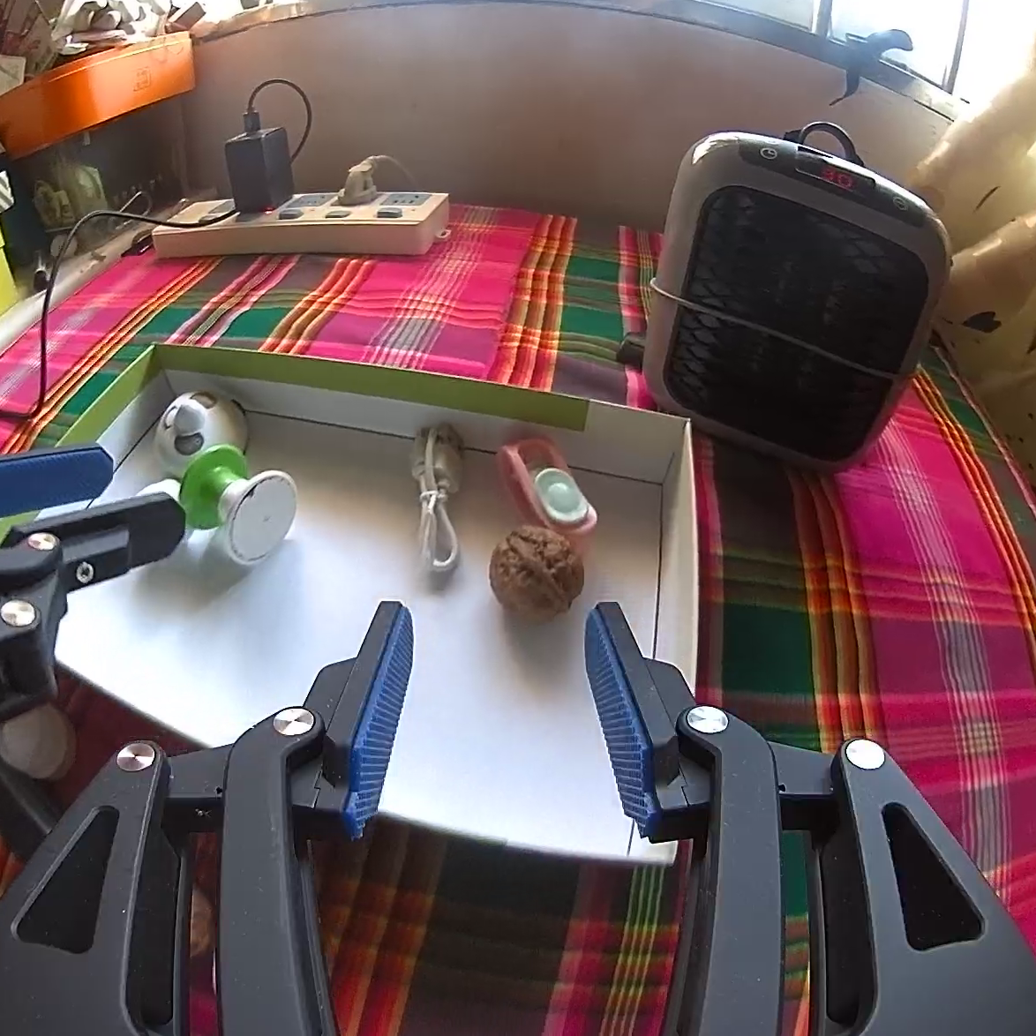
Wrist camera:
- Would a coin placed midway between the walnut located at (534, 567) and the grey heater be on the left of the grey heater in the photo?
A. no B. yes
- B
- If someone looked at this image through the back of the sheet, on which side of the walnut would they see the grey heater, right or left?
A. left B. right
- A
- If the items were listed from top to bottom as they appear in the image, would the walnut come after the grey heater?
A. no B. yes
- B
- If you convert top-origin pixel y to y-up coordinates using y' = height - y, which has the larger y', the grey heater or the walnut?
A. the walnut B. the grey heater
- B
